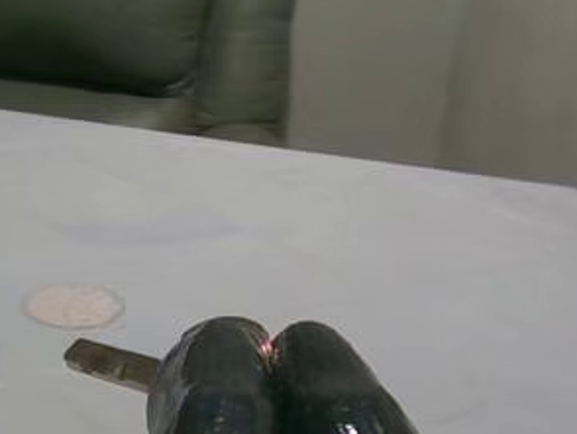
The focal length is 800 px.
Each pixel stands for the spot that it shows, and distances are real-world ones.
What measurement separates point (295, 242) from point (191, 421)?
1.532ft

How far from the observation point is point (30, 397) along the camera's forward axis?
313 mm

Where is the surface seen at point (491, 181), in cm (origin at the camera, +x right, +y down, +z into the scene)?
(19.0, -3.1, 80.0)

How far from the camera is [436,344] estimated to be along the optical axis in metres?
0.42

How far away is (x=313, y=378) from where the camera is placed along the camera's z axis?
0.262 feet

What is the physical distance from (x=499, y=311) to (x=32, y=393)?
0.28 meters

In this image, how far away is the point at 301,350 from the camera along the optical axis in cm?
8.7

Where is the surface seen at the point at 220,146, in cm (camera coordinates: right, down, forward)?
(-7.4, -7.4, 86.3)

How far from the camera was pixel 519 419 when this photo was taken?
362mm

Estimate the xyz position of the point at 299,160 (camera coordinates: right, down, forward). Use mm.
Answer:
(9, -58, 855)

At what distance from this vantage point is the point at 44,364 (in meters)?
0.34

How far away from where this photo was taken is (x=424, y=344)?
418 mm

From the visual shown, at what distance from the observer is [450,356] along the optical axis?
1.347 ft

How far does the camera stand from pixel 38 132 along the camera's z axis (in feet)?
2.72
